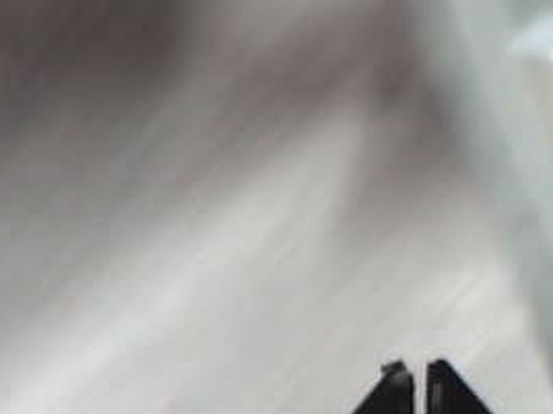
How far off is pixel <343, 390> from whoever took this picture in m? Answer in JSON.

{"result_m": 0.223}

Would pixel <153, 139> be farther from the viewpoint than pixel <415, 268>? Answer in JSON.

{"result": false}

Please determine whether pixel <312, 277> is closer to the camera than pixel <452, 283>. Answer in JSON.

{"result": true}

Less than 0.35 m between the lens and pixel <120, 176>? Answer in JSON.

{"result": true}

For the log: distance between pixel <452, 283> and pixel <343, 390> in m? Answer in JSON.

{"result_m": 0.048}

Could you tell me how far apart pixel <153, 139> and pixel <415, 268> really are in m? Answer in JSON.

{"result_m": 0.096}

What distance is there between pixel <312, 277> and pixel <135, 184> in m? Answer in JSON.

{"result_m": 0.057}

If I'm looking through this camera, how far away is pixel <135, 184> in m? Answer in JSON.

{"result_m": 0.162}

